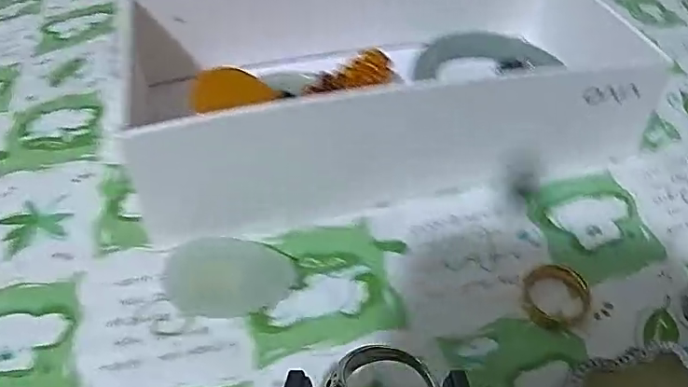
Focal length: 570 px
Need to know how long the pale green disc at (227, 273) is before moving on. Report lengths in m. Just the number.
0.042
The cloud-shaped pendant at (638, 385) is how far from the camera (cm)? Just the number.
14.4
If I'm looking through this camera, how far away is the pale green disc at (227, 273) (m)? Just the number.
0.164
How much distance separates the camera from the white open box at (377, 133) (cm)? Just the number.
16.3
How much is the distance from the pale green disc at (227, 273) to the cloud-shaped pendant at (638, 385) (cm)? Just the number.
12.1
